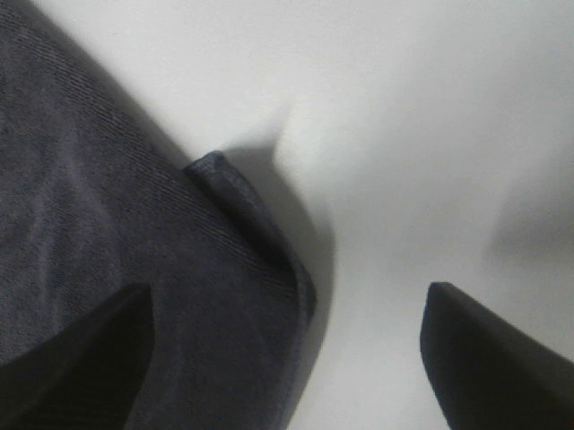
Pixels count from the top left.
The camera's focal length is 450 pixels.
Query: Give the depth of the surface at 73,136 relative to the camera. Give it in mm.
Result: around 187 mm
Query: If I drew a straight line from the surface at 480,46 to the towel located at 108,233, how long would it be (mm)?
Result: around 160 mm
Query: How far off is the surface at 99,356 from the surface at 196,228 (mm)?
Result: around 92 mm
Query: Range to the towel located at 108,233 (mm)?
Result: around 195 mm
Query: Tell me the distance from the viewpoint to the surface at 99,356. Give it in mm.
Result: around 89 mm
Query: Compute the depth of the surface at 197,300 in camera coordinates. Give it in mm.
Result: around 188 mm
Query: Between the surface at 158,294 and the surface at 197,300, how far is it (mm)?
Result: around 19 mm
Query: Can you tell how far the surface at 485,123 is from the camera (mm)?
Result: around 146 mm
